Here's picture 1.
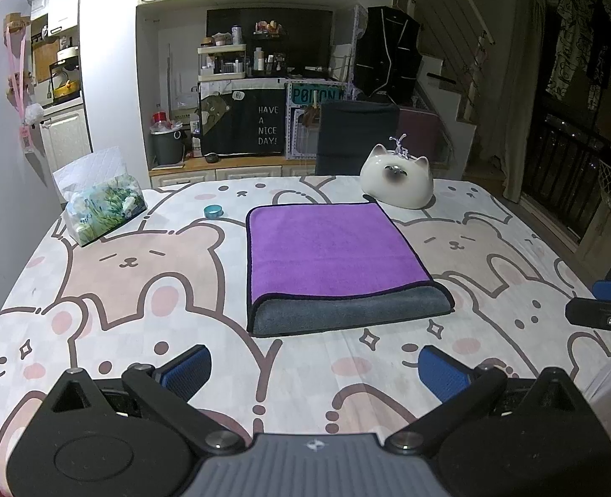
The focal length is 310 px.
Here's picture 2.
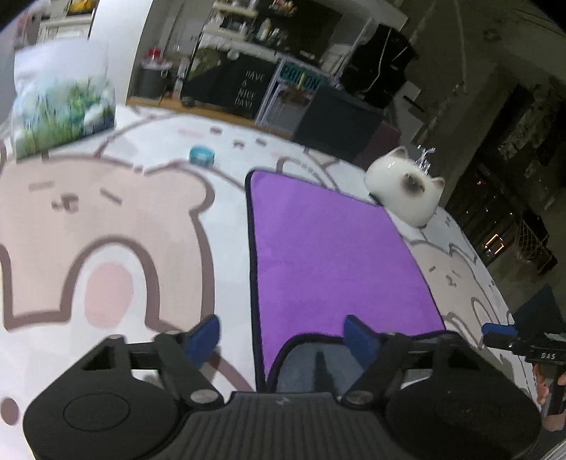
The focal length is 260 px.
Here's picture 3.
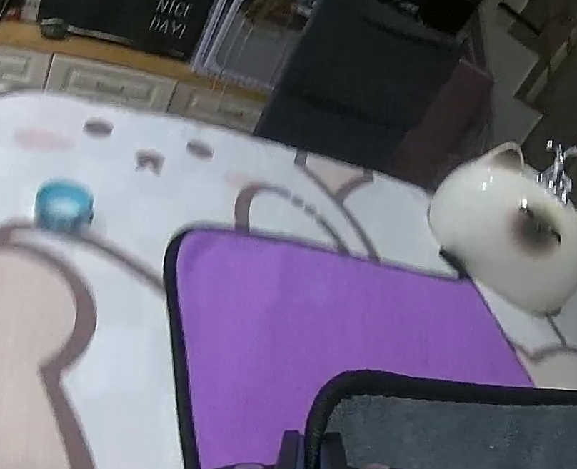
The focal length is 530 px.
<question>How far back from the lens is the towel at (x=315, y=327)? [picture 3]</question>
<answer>12.9 in</answer>
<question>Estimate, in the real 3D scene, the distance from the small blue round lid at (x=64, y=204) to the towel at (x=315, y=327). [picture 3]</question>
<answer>6.9 in</answer>
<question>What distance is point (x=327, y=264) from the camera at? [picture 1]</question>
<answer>19.8 in</answer>
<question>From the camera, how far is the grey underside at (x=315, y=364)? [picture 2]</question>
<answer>7.7 in</answer>
